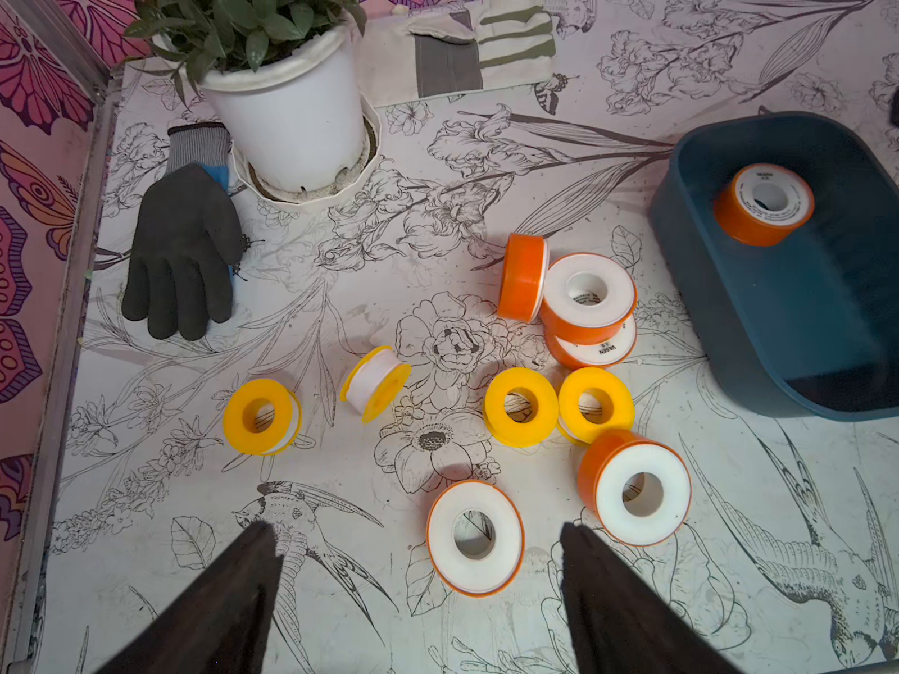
Could a small rightward step, from the camera's view, help line the gripper up with the orange roll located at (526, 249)? Answer: yes
A card covers exactly one half of the image, right or left. Which half must it be if the sealing tape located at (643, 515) is showing? Answer: left
Is the gripper's horizontal pixel coordinate smaller or larger than the orange roll's, when x is measured from the left edge of the camera image? Answer: smaller
If you pan a magnifier upward starting at the photo's bottom edge, which of the orange roll or the sealing tape does it pass over first? Answer: the sealing tape
With y measured downward from the top of the image, whose center has the lower y number, the orange roll or the sealing tape? Answer: the orange roll
